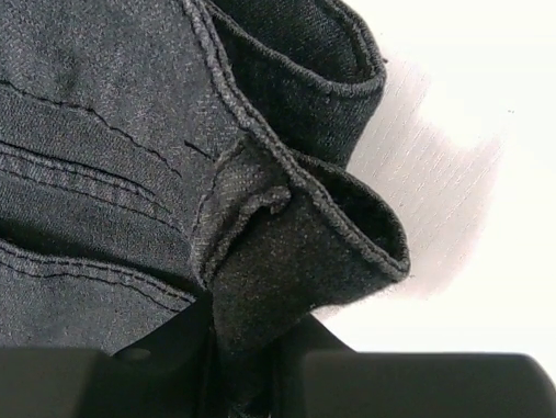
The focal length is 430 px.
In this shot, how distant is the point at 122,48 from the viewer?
4.67 inches

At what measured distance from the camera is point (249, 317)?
0.273ft

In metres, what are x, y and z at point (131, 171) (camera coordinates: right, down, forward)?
(-0.047, -0.012, 0.137)

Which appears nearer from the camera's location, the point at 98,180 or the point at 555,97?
the point at 555,97

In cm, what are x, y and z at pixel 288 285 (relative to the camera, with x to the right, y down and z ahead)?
(0.2, 1.5, 8.4)

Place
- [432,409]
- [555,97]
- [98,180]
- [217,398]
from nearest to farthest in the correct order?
[432,409], [217,398], [555,97], [98,180]

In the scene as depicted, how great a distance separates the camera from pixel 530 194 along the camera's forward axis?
129mm

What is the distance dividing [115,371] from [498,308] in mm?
144

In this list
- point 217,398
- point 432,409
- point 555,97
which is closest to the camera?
point 432,409

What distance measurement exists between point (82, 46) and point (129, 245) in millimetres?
64

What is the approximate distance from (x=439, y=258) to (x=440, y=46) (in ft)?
0.218

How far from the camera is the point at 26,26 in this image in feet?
0.400

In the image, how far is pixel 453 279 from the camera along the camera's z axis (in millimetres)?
146

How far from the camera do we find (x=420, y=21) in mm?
117

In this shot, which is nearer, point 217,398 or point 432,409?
point 432,409

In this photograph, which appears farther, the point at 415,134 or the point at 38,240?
the point at 38,240

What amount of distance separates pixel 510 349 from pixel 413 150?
0.274 ft

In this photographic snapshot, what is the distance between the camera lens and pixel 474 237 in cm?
13.8

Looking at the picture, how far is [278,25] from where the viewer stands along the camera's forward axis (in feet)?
0.394

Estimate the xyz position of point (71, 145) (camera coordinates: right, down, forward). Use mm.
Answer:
(-67, -21, 138)

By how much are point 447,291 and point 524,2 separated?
8.9cm

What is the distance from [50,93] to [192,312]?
0.084 metres

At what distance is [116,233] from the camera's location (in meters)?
0.147
